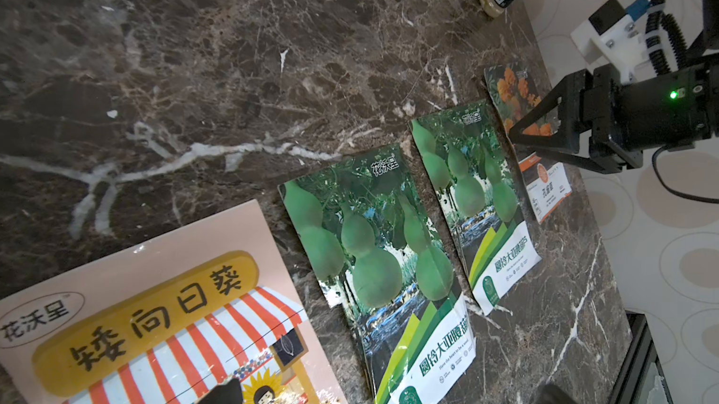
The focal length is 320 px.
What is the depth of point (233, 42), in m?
0.194
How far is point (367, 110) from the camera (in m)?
0.248
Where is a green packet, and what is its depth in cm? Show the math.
Position in the image: (372, 245)
Endpoints: (336, 163), (441, 398)
Apparent size = sqrt((441 - 336)^2 + (398 - 163)^2) = 257 px
Physical size: about 17.4 cm
Distance from the camera = focal length * physical size / apparent size = 320 * 17.4 / 257 = 21.7 cm
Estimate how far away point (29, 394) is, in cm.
12.2
